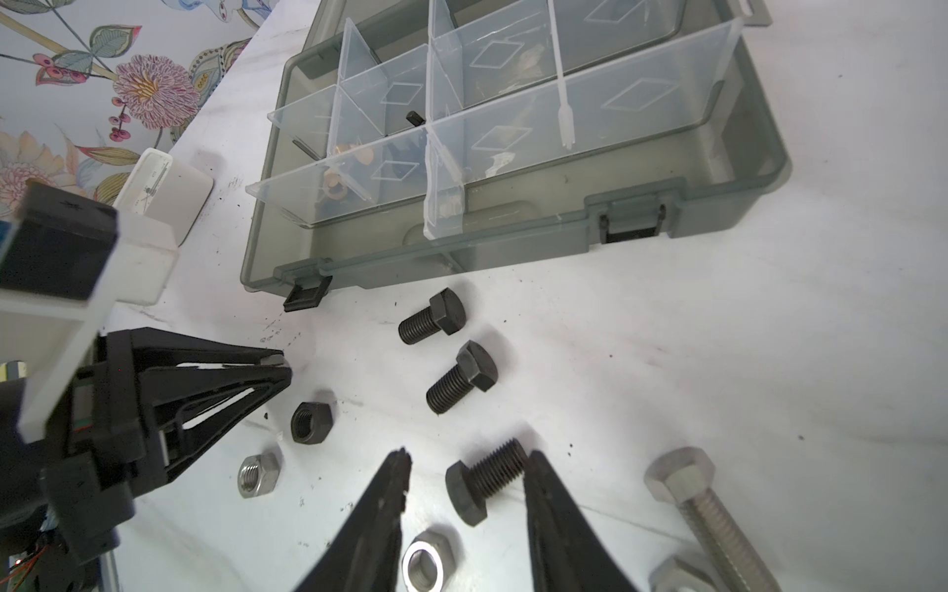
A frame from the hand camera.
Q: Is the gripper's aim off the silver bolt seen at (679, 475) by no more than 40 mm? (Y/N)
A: N
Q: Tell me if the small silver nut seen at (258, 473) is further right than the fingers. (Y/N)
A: N
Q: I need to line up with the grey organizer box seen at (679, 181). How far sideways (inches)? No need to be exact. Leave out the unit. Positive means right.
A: 4
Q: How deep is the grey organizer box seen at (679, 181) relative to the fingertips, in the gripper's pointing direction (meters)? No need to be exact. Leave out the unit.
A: 0.07
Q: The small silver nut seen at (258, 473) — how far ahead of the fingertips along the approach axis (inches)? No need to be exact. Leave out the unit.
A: 3
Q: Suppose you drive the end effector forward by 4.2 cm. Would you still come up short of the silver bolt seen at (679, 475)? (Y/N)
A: N
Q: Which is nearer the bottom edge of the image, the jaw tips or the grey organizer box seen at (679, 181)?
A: the jaw tips
